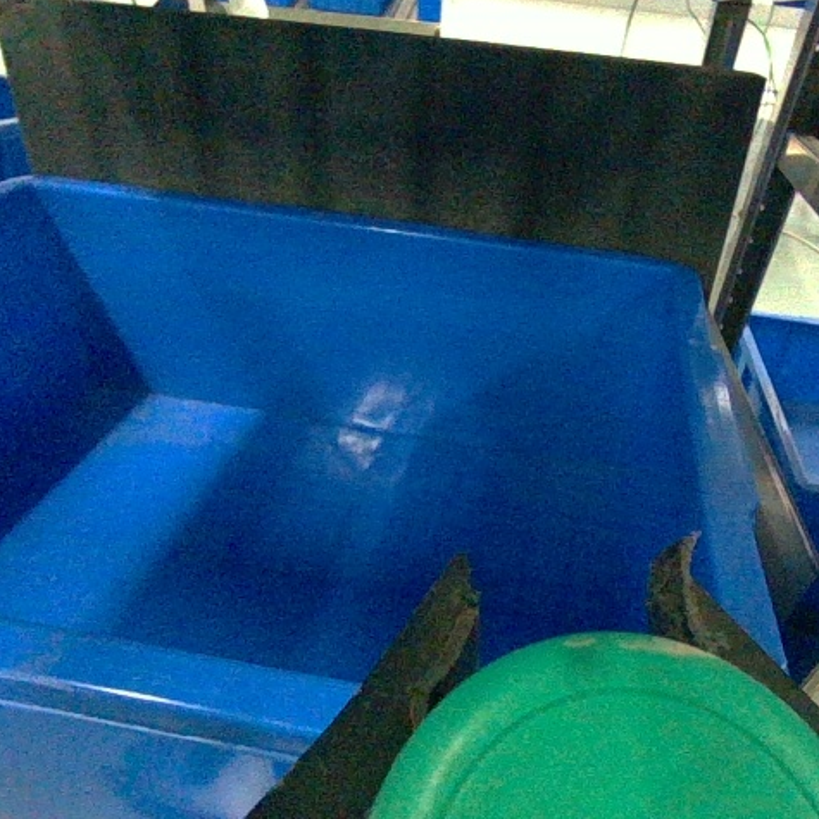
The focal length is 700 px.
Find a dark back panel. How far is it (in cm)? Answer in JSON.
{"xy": [371, 131], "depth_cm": 42.9}
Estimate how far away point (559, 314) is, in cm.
45.3
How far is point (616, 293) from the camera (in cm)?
43.8
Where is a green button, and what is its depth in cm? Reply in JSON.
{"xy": [628, 742], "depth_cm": 6.3}
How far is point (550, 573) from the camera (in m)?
0.43
